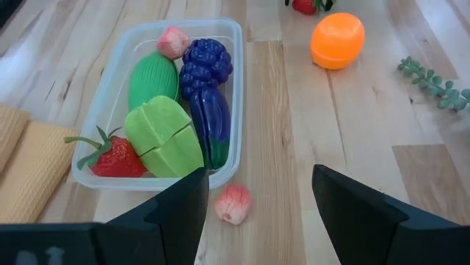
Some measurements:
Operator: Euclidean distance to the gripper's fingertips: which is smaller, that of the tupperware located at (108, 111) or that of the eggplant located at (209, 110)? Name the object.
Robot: the eggplant
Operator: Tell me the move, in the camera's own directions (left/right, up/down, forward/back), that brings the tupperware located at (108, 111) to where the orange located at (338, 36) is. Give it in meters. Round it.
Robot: 0.20 m right, then 0.08 m up, then 0.03 m forward
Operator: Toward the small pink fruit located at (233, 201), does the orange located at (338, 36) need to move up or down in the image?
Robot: down
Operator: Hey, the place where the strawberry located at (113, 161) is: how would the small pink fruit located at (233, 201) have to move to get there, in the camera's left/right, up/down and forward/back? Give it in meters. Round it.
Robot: 0.08 m left, then 0.03 m up, then 0.01 m back
